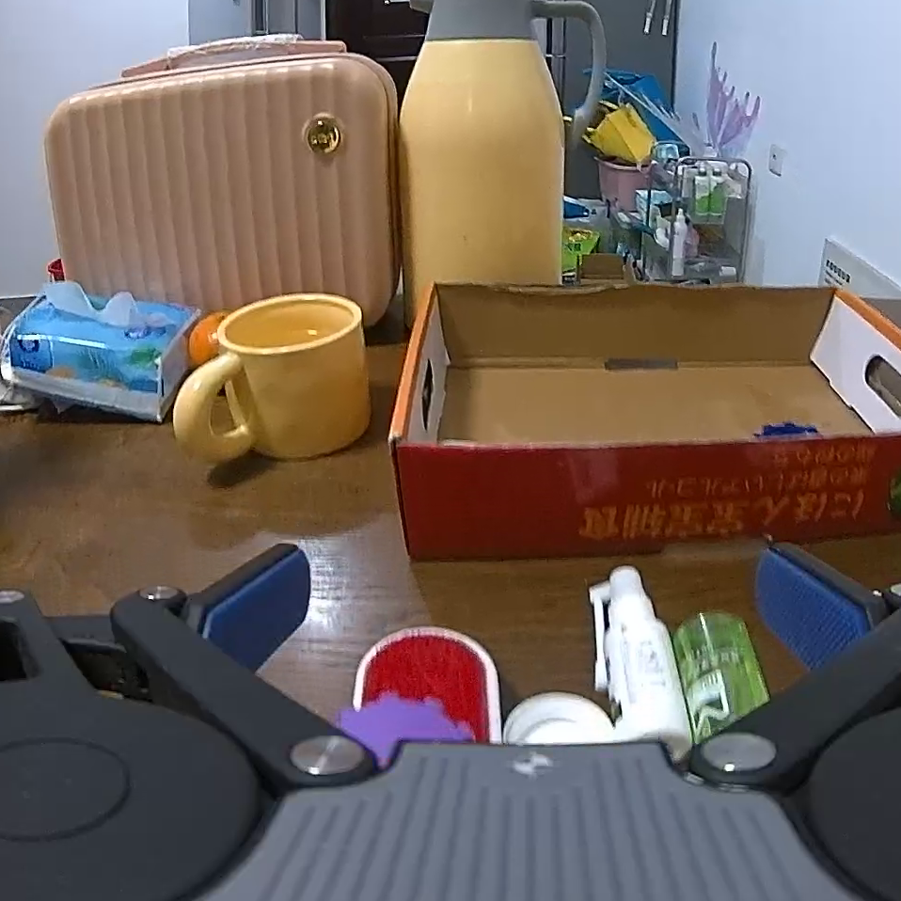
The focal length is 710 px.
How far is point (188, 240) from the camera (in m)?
0.517
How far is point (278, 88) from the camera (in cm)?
47.6
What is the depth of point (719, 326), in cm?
54.3
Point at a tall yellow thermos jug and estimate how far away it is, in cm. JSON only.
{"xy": [482, 120], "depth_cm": 51.4}
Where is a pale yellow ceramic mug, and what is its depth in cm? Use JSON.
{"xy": [290, 367], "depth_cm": 39.7}
